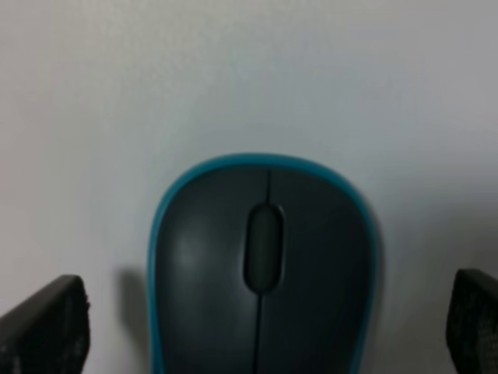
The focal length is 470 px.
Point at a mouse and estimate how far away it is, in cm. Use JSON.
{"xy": [265, 241], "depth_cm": 11.4}
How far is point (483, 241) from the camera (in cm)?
12.9
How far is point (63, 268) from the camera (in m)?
0.136
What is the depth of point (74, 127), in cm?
12.5
